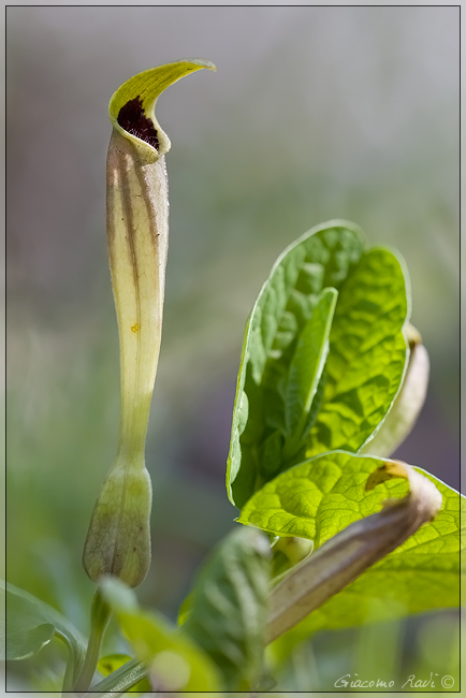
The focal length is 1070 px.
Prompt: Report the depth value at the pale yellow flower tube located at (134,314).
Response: 3.8 inches

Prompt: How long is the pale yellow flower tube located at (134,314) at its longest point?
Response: 1.8 inches

